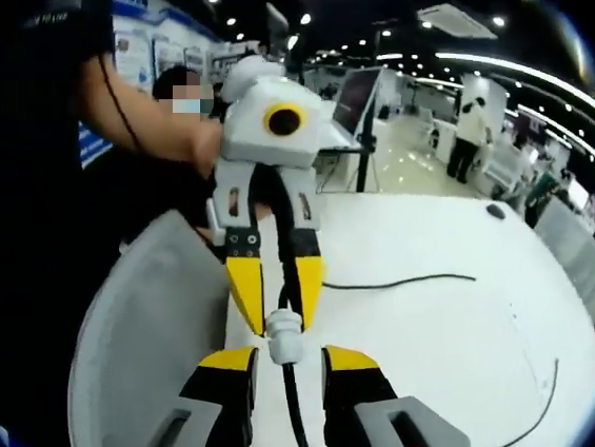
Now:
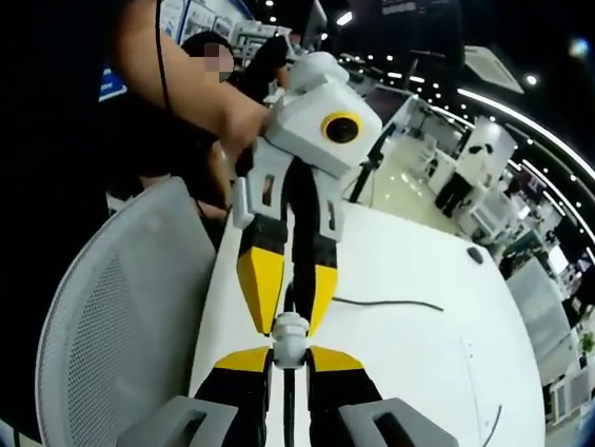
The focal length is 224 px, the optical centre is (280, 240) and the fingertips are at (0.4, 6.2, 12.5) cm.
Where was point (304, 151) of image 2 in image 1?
[258, 154]
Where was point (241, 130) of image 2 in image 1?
[206, 152]
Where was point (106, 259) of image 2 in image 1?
[121, 299]
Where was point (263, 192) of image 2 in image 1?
[230, 205]
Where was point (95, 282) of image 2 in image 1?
[113, 320]
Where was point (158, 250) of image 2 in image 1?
[172, 280]
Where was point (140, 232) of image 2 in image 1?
[150, 268]
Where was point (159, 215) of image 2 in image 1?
[164, 249]
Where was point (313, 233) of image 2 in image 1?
[289, 229]
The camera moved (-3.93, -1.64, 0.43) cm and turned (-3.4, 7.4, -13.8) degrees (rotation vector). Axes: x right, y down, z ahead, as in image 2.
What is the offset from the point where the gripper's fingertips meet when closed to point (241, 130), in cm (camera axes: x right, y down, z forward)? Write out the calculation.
Match in image 1: (206, 152)
Lens distortion: small
Without the rotation = (206, 152) rotated by (3.4, -7.4, 13.8) degrees = (197, 112)
Shift in x = 197 - 241 = -44 px
Pixels from centre = 197 - 280 = -83 px
Depth = (focal length * move right - pixels from centre * move ahead) / shift = (224 * (-3.93) - (-83) * 0.43) / (-44) = (-880.32 - (-35.69)) / (-44) = -844.63 / (-44) = 19.2 cm
Right of the camera: about -3.7 cm
Down from the camera: about -10.5 cm
Offset = (right, down, depth) - fingertips = (-3.7, -10.5, 19.2) - (0.4, 6.2, 12.5) = (-4.1, -16.7, 6.7) cm
Between the fingers? no
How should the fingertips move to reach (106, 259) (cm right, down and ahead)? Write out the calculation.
Match in image 1: (121, 299)
Lens distortion: too large to triangulate
Depth by eye: about 19.5 cm
Right of the camera: about -19.6 cm
Down from the camera: about 2.2 cm
Offset = (right, down, depth) - fingertips = (-19.6, 2.2, 19.5) - (0.4, 6.2, 12.5) = (-20.0, -4.0, 7.0) cm
Between the fingers? no
